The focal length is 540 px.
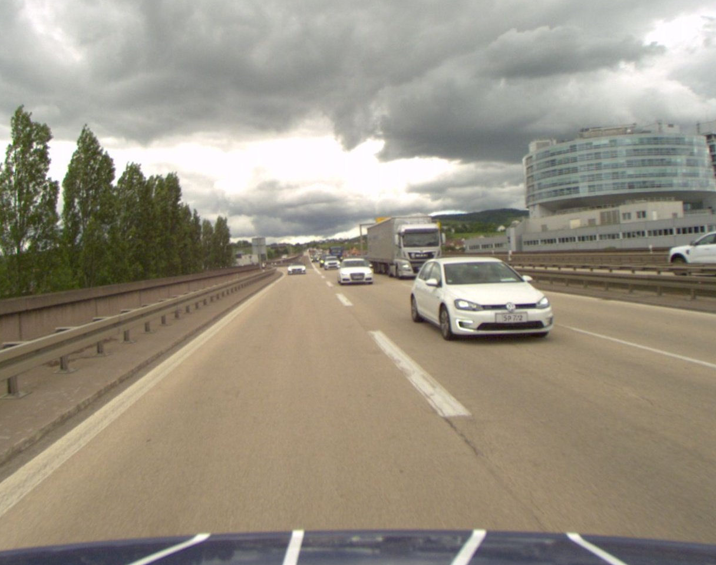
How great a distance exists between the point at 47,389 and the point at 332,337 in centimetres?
555

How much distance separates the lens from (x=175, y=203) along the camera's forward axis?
66844 mm

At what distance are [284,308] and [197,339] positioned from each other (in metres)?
6.59

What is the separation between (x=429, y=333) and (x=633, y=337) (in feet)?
11.7

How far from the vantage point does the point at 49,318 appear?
8.54 m

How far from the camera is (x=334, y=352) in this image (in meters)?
9.33

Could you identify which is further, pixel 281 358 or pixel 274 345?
pixel 274 345

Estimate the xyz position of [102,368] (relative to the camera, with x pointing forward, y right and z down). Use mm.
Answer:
(7943, -3981, 1336)

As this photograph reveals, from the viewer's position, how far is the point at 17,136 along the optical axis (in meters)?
28.4

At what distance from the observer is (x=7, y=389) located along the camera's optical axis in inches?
198

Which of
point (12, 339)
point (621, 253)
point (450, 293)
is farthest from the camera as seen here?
point (621, 253)

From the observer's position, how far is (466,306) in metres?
10.6

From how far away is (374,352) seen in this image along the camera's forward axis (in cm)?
924

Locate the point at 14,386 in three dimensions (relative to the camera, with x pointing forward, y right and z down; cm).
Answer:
(515, -353, 107)

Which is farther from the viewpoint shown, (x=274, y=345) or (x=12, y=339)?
(x=274, y=345)

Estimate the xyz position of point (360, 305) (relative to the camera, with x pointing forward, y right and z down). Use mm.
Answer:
(17455, -42, 724)

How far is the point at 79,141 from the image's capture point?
126 feet

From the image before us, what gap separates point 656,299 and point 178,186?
61223mm

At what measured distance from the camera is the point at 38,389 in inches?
260

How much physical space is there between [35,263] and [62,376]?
86.3ft

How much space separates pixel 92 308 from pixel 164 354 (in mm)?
2413

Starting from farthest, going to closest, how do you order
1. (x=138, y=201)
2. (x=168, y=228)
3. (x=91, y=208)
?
(x=168, y=228), (x=138, y=201), (x=91, y=208)

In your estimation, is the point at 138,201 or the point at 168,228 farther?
the point at 168,228
